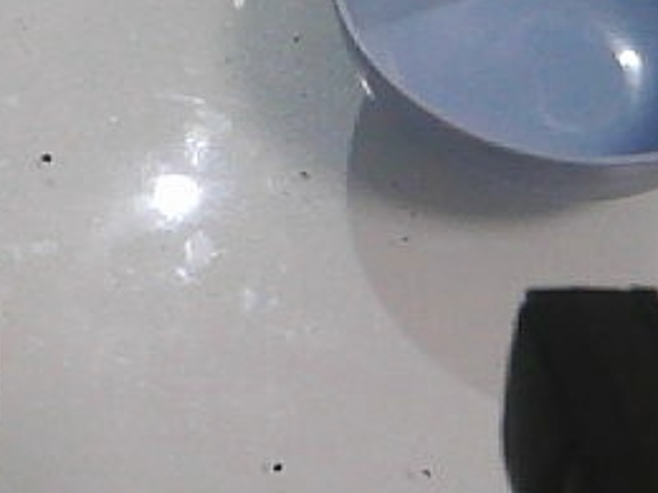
Q: Is pixel x=391, y=448 nearer the camera than pixel x=140, y=56, or is it the reverse?
A: Pixel x=391, y=448
Q: Which of pixel x=148, y=31 and pixel x=527, y=180 is at the greater distance from the camera?
A: Pixel x=148, y=31
Q: Pixel x=259, y=158 is less than 64 centimetres from camera, true? Reply YES or NO.
A: YES
Q: Quick check: how far is pixel x=454, y=77 from pixel x=259, y=158?
A: Approximately 6.7 centimetres
Q: How far apart, point to point, are pixel x=148, y=31 and pixel x=527, y=180?
A: Approximately 14.0 centimetres
Q: Estimate the camera's range to pixel x=335, y=31.
A: Approximately 40.1 centimetres
